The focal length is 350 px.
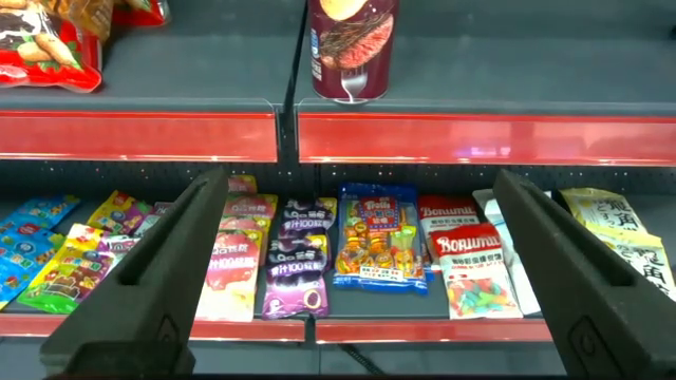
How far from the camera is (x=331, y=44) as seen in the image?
0.245 meters

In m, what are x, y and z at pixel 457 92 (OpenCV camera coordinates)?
(0.101, -0.087, 0.286)

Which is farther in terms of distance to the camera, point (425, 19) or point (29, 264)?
point (29, 264)

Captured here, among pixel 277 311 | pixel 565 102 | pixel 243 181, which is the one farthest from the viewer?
pixel 243 181

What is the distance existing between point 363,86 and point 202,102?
0.129 m

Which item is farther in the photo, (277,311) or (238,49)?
(277,311)

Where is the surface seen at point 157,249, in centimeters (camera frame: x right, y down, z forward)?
(-4.6, 1.4, 8.8)

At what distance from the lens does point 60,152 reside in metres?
0.284

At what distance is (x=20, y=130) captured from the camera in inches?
10.94

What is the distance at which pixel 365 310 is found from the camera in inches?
22.43

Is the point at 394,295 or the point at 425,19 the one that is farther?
the point at 394,295

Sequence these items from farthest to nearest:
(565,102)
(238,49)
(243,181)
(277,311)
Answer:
(243,181) → (277,311) → (238,49) → (565,102)

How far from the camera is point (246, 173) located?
0.754 m

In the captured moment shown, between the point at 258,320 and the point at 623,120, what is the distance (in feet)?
1.740

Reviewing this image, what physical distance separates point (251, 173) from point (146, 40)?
409 millimetres

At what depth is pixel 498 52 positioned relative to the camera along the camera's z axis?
1.138 feet

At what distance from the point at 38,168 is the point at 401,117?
862 mm

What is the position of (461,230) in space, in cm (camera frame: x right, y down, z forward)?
(23.3, 6.5, 64.5)

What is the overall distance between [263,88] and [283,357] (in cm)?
64.5

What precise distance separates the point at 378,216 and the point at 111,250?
0.506m

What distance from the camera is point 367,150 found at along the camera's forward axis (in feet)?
0.903

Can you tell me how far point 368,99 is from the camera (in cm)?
27.1

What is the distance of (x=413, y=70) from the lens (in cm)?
31.3
